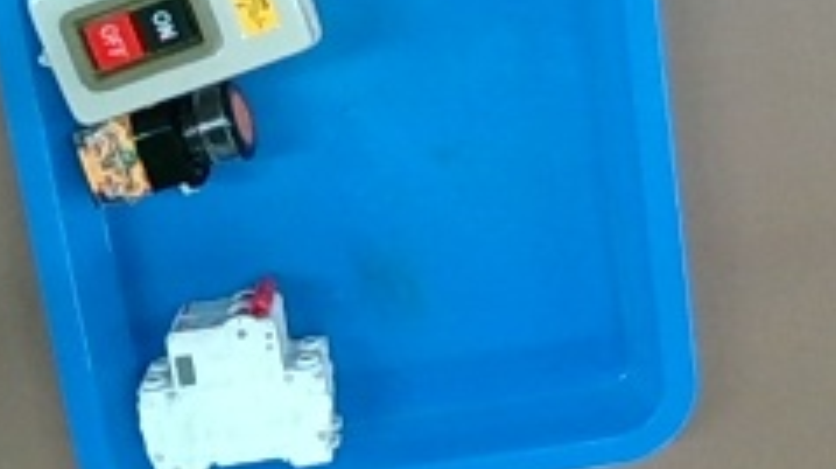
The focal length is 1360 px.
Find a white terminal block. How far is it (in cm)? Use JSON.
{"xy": [236, 390], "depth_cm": 55.7}
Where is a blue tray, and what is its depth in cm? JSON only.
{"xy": [456, 197], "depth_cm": 58.5}
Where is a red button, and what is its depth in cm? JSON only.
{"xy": [113, 40], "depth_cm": 51.0}
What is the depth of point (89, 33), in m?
0.508
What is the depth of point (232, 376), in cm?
55.6
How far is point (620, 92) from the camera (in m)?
0.562
